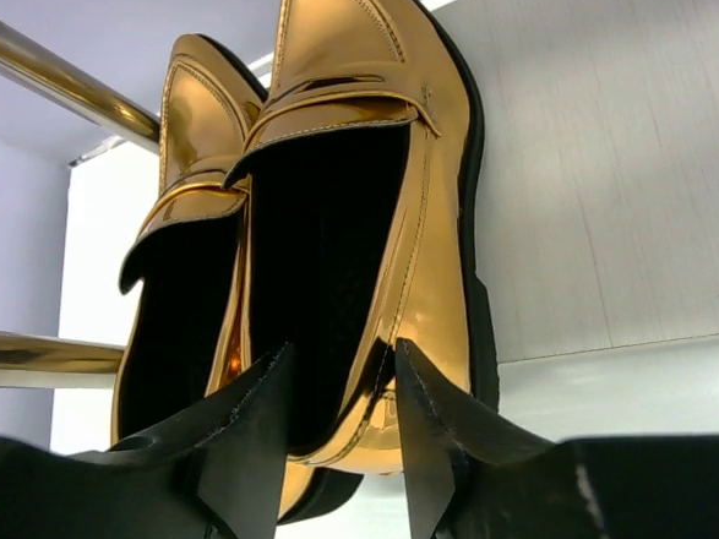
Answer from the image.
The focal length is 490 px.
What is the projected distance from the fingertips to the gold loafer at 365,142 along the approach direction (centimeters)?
7.6 cm.
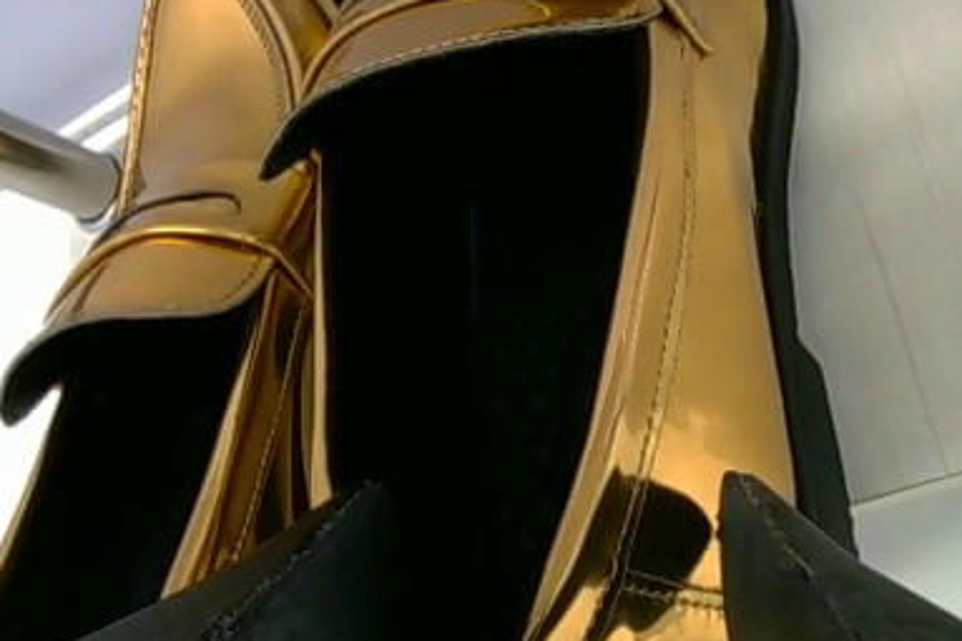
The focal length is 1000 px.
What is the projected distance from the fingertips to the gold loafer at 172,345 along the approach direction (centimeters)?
6.1 cm.
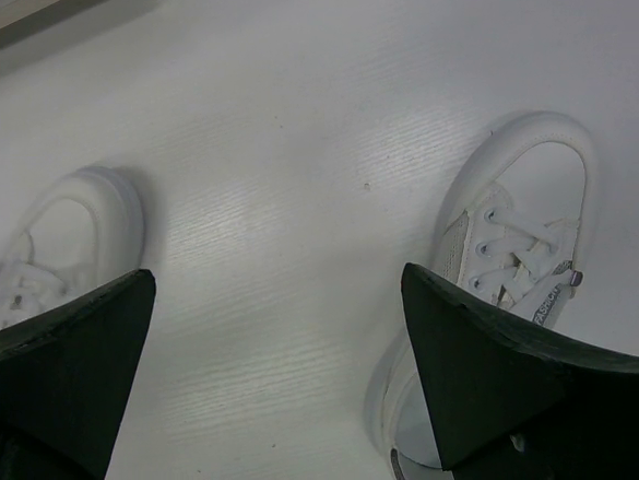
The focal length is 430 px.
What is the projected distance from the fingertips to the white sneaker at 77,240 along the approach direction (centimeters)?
10.6 cm.
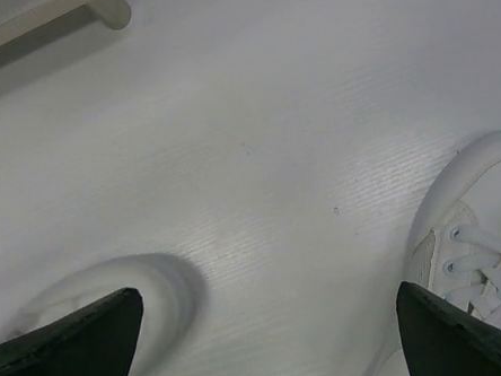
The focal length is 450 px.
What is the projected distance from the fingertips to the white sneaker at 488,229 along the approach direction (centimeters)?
8.1 cm.
